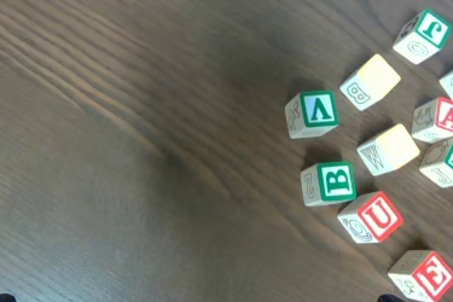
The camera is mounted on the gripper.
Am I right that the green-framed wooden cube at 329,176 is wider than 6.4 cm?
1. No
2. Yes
1. No
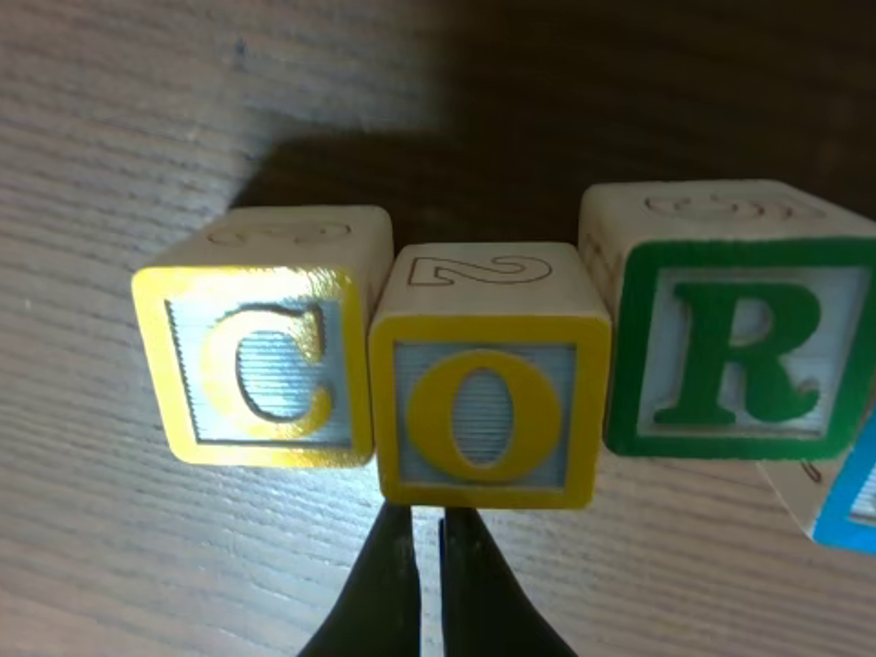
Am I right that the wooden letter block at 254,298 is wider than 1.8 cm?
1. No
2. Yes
2. Yes
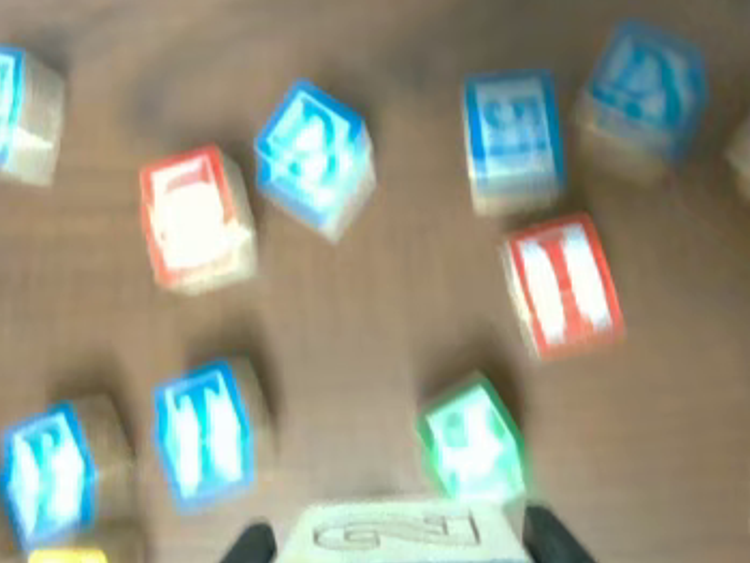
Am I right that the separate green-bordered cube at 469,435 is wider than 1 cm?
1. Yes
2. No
1. Yes
